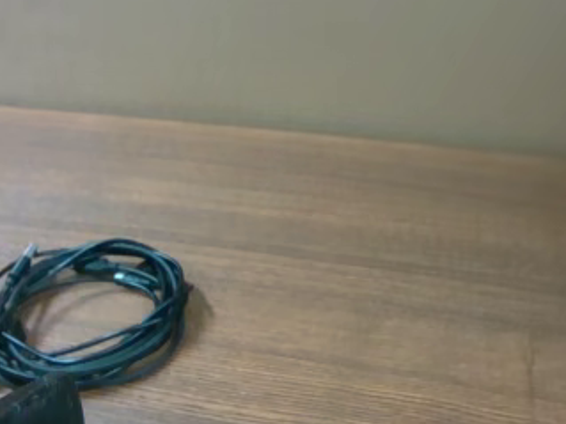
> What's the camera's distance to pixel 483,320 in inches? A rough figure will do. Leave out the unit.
15
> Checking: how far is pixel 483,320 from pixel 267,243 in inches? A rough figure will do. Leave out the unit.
7
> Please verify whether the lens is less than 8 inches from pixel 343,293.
no
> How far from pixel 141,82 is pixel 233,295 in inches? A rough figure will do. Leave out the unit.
14
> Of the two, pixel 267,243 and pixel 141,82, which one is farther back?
pixel 141,82
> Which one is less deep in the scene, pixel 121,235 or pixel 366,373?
pixel 366,373
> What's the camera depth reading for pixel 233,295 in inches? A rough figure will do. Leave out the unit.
16
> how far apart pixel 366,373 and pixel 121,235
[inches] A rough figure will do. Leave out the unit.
9
